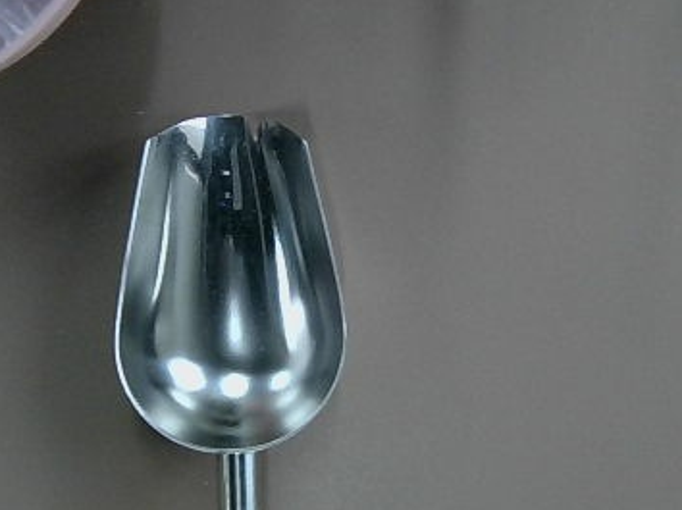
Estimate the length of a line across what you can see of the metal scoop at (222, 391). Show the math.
True span ≈ 8.6 cm
Edges: (126, 391), (330, 391)
Span in the image = 330 − 126 = 204 px
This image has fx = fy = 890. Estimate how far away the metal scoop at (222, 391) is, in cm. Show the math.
Distance from the camera = focal length × true span ÷ span in the image = 890 × 8.6 ÷ 204 = 37.5 cm
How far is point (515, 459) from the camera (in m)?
0.44
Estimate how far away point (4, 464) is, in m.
0.42
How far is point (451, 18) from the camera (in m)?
0.40
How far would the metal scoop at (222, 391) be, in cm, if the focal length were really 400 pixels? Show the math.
Distance from the camera = focal length × true span ÷ span in the image = 400 × 8.6 ÷ 204 = 16.9 cm
